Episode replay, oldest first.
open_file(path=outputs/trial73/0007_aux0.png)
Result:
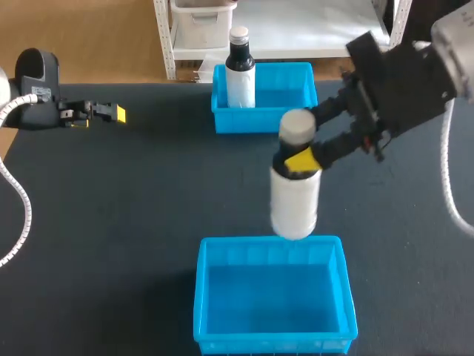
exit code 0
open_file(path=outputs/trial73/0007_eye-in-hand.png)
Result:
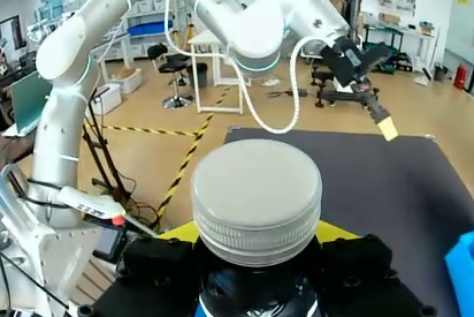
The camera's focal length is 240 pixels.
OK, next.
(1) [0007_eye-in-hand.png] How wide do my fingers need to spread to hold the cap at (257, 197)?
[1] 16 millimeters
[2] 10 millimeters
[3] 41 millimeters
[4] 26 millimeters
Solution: 3
